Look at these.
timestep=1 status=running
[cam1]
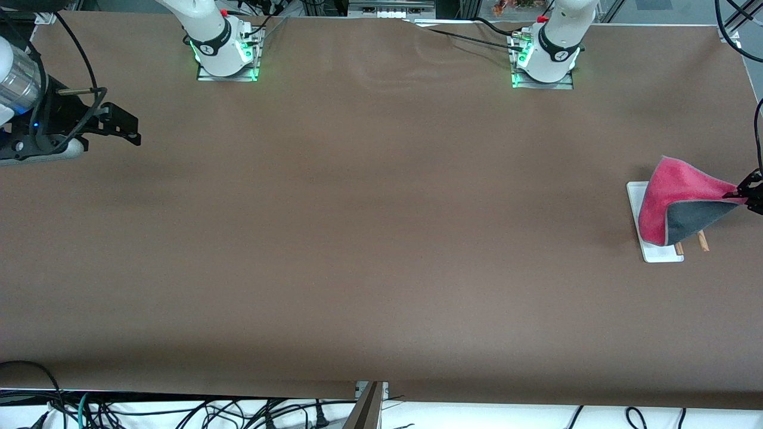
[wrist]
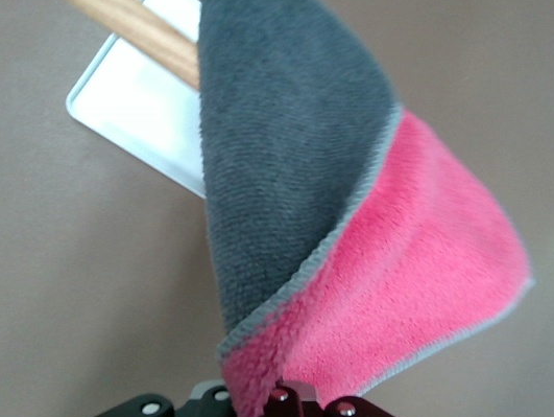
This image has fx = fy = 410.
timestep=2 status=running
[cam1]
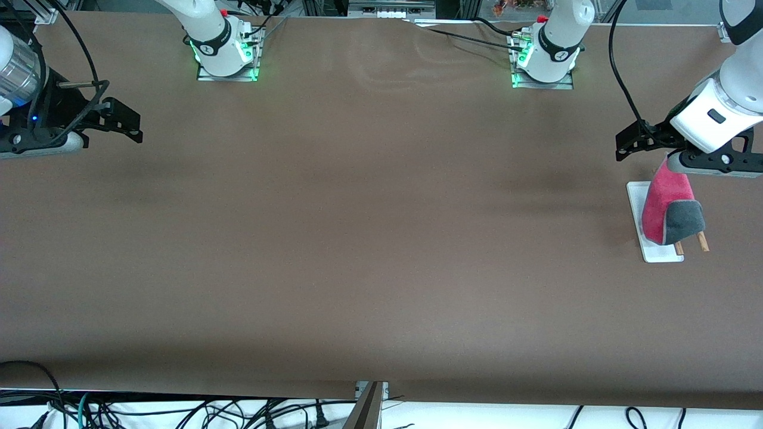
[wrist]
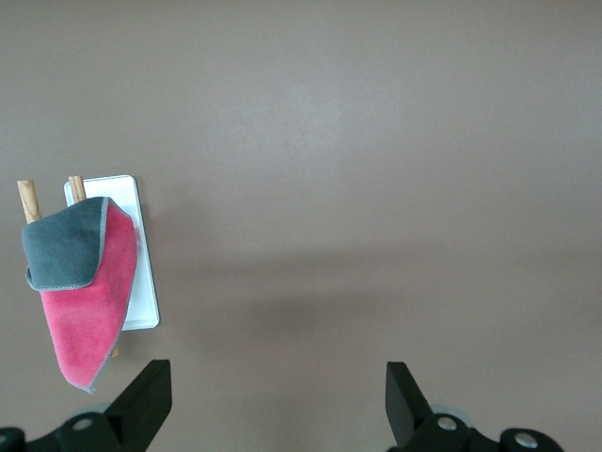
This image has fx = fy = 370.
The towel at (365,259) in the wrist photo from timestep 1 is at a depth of sixteen centimetres.
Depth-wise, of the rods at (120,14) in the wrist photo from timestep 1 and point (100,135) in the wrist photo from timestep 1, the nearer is the rods at (120,14) in the wrist photo from timestep 1.
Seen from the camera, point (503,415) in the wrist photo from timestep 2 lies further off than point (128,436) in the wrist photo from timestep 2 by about forty-eight centimetres.
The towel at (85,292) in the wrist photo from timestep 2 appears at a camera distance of forty-five centimetres.
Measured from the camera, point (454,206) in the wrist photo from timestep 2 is fifty-five centimetres away.
